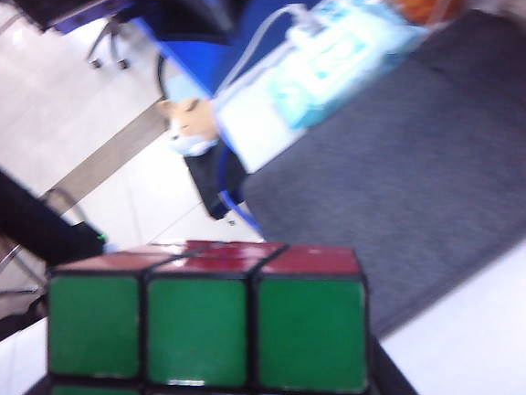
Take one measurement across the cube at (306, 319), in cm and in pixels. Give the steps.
Real size: about 1.8 cm
Endpoints: (257, 321), (366, 318)
Apparent size = sqrt((366 - 257)^2 + (321 - 318)^2) = 109 px
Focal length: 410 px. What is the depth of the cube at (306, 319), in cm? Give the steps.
Depth = focal length * real size / apparent size = 410 * 1.8 / 109 = 6.8 cm
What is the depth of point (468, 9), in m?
0.576
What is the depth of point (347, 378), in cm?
6.7
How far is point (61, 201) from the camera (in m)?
2.540
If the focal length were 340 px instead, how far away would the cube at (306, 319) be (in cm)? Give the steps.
Depth = focal length * real size / apparent size = 340 * 1.8 / 109 = 5.6 cm
